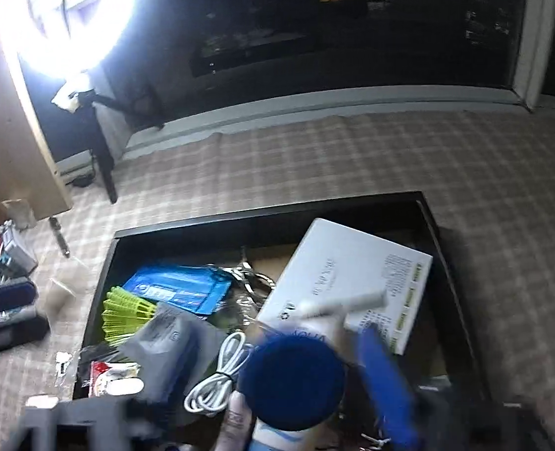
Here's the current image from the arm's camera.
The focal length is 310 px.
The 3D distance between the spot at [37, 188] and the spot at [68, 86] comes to 20.5 centimeters.
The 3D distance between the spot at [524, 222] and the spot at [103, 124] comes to 67.7 centimeters.
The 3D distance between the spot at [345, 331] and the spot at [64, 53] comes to 49.0 centimeters.
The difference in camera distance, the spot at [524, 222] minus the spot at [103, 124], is -16.5 centimeters.
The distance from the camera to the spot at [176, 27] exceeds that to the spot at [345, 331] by 19.9 centimeters.
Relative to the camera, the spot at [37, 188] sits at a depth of 43.2 centimeters.
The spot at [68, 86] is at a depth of 34.8 centimeters.
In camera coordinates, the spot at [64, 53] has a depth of 30.3 centimeters.
